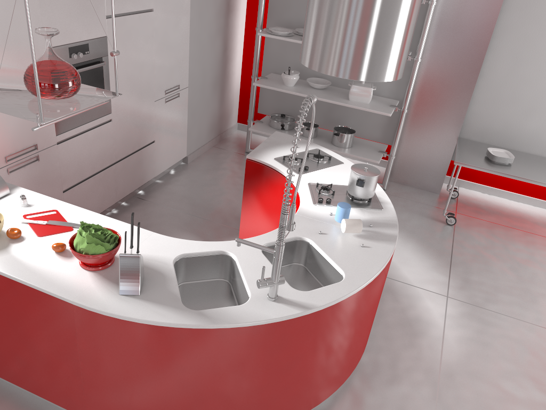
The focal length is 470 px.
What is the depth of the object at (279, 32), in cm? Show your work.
Opposite edges: (268, 29), (293, 33)
Physical size ≈ 25.2 cm
Size in pixels = √((293 - 268)² + (33 - 29)²) = 25 px
Distance from the camera = focal length · physical size / size in pixels = 470 · 25.2 / 25 = 473.8 cm
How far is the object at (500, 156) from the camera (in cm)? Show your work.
Opposite edges: (486, 155), (513, 156)
Physical size ≈ 26.4 cm
Size in pixels = √((513 - 486)² + (156 - 155)²) = 27 px
Distance from the camera = focal length · physical size / size in pixels = 470 · 26.4 / 27 = 459.6 cm
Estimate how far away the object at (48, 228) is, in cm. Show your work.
Opposite edges: (23, 215), (73, 229)
Physical size ≈ 27.3 cm
Size in pixels = √((73 - 23)² + (229 - 215)²) = 52 px
Distance from the camera = focal length · physical size / size in pixels = 470 · 27.3 / 52 = 246.8 cm
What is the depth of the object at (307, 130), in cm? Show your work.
Opposite edges: (302, 129), (318, 129)
Physical size ≈ 18.0 cm
Size in pixels = 318 - 302 = 16 px
Distance from the camera = focal length · physical size / size in pixels = 470 · 18.0 / 16 = 528.8 cm
